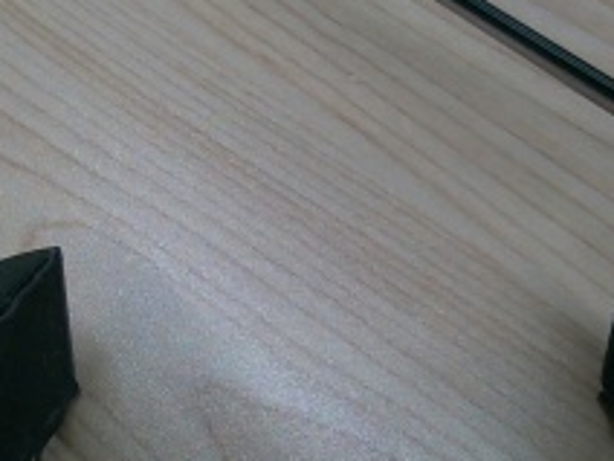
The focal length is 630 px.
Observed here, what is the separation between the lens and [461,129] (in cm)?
12.5

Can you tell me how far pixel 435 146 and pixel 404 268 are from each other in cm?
2.7

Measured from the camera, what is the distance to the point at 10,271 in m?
0.079

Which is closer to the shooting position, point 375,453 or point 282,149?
point 375,453

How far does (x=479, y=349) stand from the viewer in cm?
10.4

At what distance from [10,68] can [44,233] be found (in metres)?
0.042

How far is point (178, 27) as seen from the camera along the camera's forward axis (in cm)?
13.7

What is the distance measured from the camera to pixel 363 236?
11.3cm

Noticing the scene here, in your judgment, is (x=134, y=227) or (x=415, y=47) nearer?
(x=134, y=227)

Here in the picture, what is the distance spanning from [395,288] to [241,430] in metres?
0.035

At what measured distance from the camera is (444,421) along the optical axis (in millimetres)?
98

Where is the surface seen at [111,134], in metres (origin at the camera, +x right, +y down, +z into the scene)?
(-0.039, -0.019, 0.123)

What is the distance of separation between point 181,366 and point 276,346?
16 mm

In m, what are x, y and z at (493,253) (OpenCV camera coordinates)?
(0.033, 0.004, 0.112)

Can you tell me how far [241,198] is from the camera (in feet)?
0.382

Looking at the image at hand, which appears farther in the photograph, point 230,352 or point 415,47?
point 415,47

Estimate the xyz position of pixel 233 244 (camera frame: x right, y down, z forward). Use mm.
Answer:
(-13, 3, 112)

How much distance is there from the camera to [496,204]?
117 mm

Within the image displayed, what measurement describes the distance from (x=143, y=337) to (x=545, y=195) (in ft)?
0.252

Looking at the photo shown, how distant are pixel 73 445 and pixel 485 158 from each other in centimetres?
8.8

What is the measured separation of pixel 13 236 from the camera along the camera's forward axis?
11.1 centimetres
